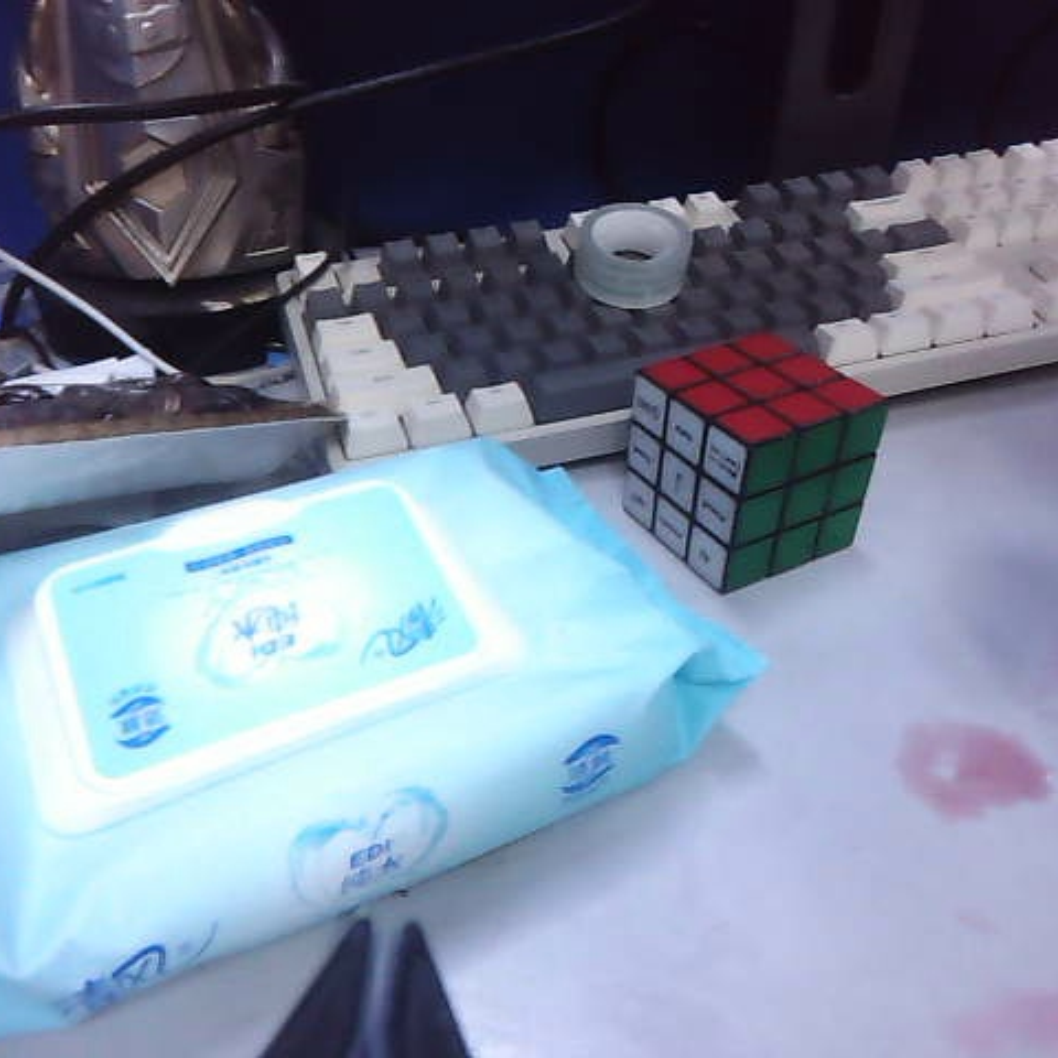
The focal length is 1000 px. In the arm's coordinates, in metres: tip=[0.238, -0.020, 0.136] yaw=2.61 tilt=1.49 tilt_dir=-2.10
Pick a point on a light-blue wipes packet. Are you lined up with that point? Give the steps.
Light-blue wipes packet: pixel (201, 728)
Spot straight below the gripper: below the picture
Gap right in the picture: about -0.055 m
Gap up in the picture: about 0.093 m
Picture right, in the arm's axes = (cos(yaw), sin(yaw)) = (cos(2.61), sin(2.61)) = (-0.862, 0.507)
Picture up, in the arm's axes = (-sin(yaw), cos(yaw)) = (-0.507, -0.862)
Move = gap right * picture right + gap up * picture up = -0.055 * (-0.862, 0.507) + 0.093 * (-0.507, -0.862) = (0.000, -0.108) m
Goal = tip + move = (0.238, -0.020) + (0.000, -0.108) = (0.238, -0.128) m
Distance to move = sqrt(0.000^2 + (-0.108)^2) = 0.108 m
Lined up (within 0.02 m)? 0.108 >= 0.02, so no
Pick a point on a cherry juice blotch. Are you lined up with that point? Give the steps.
Cherry juice blotch: pixel (966, 770)
Spot straight below the gripper: below the picture
Gap right in the picture: about 0.128 m
Gap up in the picture: about 0.128 m
Picture right, in the arm's axes = (cos(yaw), sin(yaw)) = (cos(2.61), sin(2.61)) = (-0.862, 0.507)
Picture up, in the arm's axes = (-sin(yaw), cos(yaw)) = (-0.507, -0.862)
Move = gap right * picture right + gap up * picture up = 0.128 * (-0.862, 0.507) + 0.128 * (-0.507, -0.862) = (-0.175, -0.045) m
Goal = tip + move = (0.238, -0.020) + (-0.175, -0.045) = (0.063, -0.065) m
Distance to move = sqrt((-0.175)^2 + (-0.045)^2) = 0.181 m
Lined up (within 0.02 m)? 0.181 >= 0.02, so no
